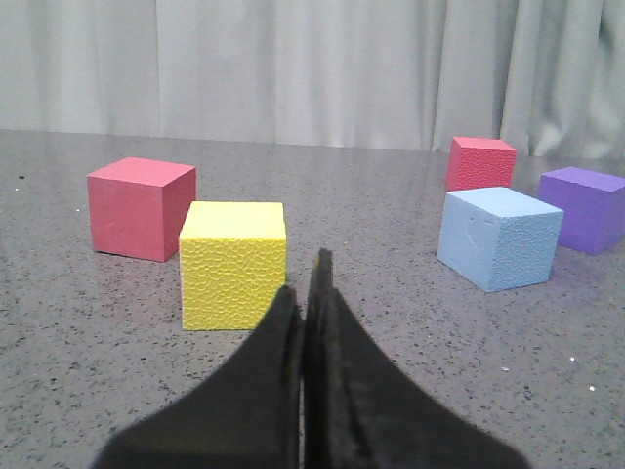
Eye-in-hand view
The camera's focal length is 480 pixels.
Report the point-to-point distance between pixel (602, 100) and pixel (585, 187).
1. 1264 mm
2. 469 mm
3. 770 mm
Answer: 2.
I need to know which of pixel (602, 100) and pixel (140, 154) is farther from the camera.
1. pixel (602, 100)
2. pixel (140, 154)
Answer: 1.
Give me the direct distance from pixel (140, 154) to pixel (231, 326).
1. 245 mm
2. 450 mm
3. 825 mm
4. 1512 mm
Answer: 2.
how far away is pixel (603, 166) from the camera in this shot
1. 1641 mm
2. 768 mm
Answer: 2.
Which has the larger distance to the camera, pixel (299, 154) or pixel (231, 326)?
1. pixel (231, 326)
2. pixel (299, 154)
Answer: 2.
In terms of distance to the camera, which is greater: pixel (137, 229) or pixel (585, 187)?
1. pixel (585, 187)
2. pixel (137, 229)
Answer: 1.
